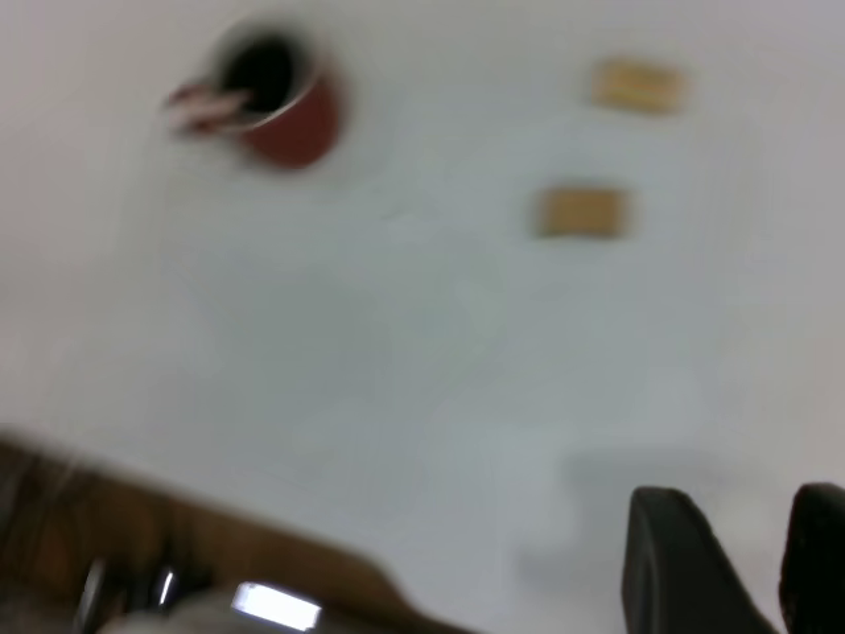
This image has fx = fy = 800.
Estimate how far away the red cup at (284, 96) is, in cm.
62.9
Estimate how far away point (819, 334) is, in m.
0.590
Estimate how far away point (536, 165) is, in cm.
64.2
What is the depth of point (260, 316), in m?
0.650
